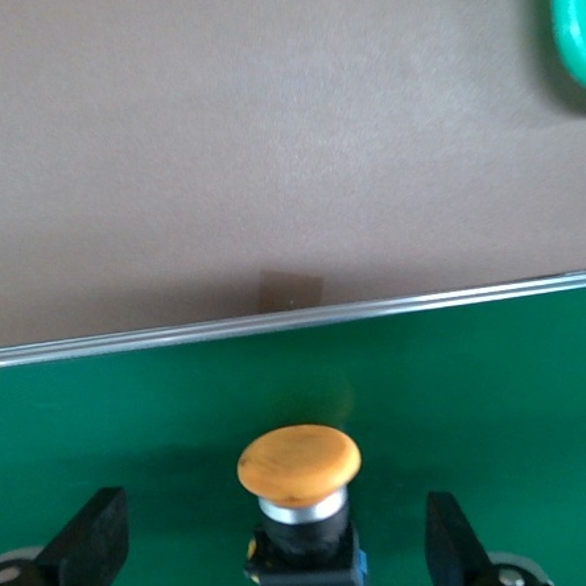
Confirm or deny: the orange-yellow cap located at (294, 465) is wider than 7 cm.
no
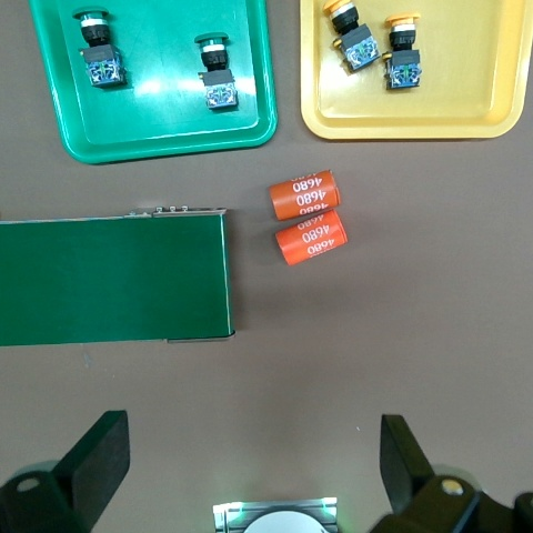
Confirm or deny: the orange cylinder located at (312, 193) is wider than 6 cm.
no
